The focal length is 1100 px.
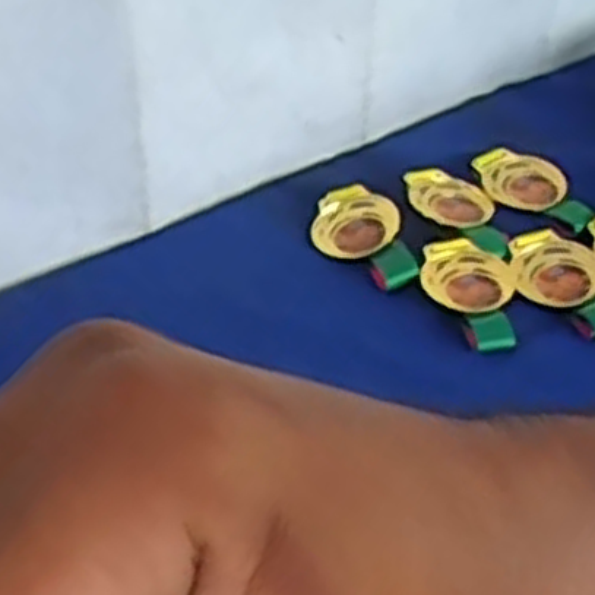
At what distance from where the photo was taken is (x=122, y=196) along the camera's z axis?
30.38 inches

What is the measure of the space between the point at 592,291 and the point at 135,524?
0.647 metres

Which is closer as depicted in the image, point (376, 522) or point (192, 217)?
point (376, 522)

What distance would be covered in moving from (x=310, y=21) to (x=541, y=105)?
0.234m

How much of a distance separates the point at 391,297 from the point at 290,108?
18.1 centimetres

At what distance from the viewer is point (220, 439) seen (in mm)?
132

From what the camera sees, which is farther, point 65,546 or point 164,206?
point 164,206

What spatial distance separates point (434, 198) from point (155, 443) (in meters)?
0.692

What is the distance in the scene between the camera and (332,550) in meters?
0.133

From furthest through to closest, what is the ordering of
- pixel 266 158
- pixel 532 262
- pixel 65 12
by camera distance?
pixel 266 158, pixel 532 262, pixel 65 12

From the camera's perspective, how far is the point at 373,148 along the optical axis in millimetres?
892

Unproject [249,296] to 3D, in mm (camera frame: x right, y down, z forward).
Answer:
(-33, -1, 773)

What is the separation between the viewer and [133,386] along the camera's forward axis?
5.31 inches

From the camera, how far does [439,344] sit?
2.298ft

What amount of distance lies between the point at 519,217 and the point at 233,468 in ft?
2.244

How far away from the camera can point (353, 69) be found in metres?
0.849

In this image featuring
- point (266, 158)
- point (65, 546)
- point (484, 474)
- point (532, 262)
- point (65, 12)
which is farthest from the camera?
point (266, 158)

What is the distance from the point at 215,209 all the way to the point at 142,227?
0.179 feet

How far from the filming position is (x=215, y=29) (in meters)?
0.742

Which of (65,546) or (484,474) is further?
(484,474)

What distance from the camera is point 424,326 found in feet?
2.337

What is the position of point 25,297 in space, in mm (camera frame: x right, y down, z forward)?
(-179, 0, 748)

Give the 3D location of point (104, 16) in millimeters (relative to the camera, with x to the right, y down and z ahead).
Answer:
(-117, -171, 688)
